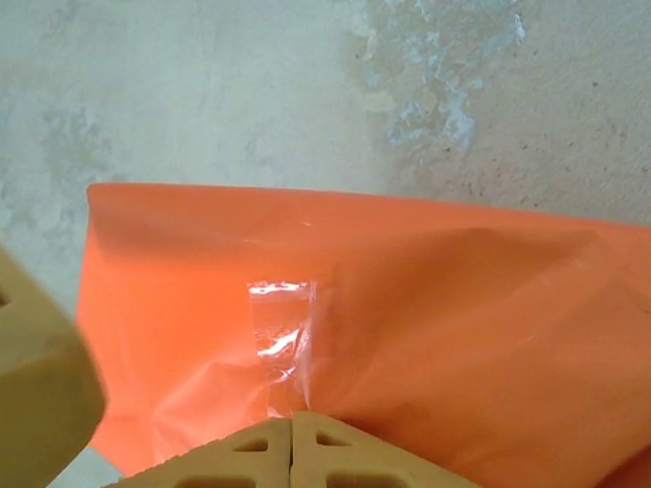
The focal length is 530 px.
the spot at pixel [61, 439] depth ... 2.4 inches
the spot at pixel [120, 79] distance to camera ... 15.3 inches
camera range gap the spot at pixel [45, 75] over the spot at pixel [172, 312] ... 13.7 inches
